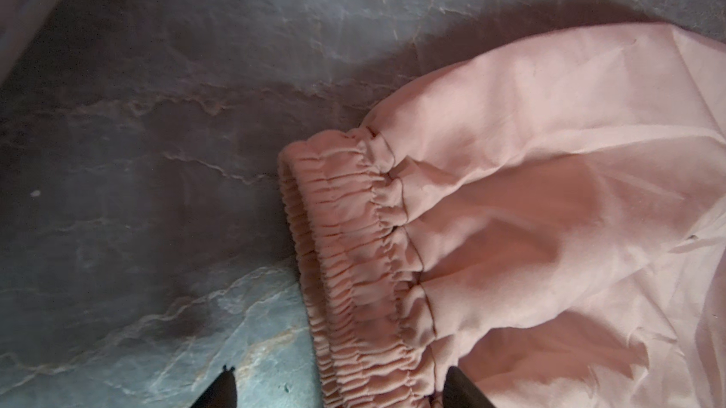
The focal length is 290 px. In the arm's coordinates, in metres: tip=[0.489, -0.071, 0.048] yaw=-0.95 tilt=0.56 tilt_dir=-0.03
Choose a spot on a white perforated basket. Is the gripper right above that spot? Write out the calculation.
White perforated basket: at (6, 5)
Where the gripper would land: (312, 348)
Gap right in the image ≈ -0.093 m
Gap up in the image ≈ 0.111 m
Image right, in the arm's axes = (cos(yaw), sin(yaw)) = (cos(-0.95), sin(-0.95)) = (0.582, -0.813)
Image up, in the arm's axes = (-sin(yaw), cos(yaw)) = (0.813, 0.582)
Move = gap right × image right + gap up × image up = -0.093 × (0.582, -0.813) + 0.111 × (0.813, 0.582) = (0.036, 0.140) m
Goal = tip + move = (0.489, -0.071) + (0.036, 0.140) = (0.525, 0.069) m
Distance to move = √(0.036² + 0.140²) = 0.145 m
Lined up (within 0.02 m)? 0.145 ≥ 0.02, so no
